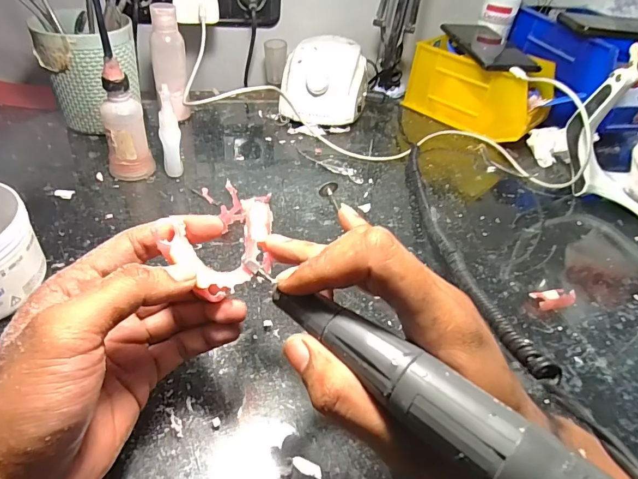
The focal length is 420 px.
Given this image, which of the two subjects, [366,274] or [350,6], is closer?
[366,274]

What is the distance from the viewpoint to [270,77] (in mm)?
571

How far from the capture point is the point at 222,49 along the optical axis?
588 millimetres

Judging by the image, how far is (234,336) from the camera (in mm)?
218

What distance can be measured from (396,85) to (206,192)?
0.371 meters

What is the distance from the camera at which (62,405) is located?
14.8 cm

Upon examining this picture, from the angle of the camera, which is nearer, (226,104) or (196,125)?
(196,125)

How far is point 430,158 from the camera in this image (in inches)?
19.91

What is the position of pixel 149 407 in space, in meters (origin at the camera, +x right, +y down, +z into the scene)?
(-0.101, 0.100, 0.243)

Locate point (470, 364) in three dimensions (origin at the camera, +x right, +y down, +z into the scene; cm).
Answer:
(5.7, 4.7, 16.1)

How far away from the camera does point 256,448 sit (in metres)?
0.235

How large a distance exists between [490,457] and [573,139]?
42.2cm

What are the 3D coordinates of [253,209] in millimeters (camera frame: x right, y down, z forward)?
(-38, -17, 237)

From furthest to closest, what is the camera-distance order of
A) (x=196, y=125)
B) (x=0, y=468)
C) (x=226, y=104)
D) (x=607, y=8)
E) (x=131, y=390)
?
(x=607, y=8), (x=226, y=104), (x=196, y=125), (x=131, y=390), (x=0, y=468)

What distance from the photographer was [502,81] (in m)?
0.505

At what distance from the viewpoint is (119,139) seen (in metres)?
0.379

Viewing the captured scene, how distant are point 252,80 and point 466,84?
0.299 meters

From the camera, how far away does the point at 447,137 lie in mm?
553

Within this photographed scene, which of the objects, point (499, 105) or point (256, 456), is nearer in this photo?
point (256, 456)

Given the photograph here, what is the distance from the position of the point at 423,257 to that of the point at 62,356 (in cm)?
29.3

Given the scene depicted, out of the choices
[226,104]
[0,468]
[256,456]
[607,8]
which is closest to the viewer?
[0,468]

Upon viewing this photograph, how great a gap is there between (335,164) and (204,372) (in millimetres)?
269

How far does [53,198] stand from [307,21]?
41.2 cm
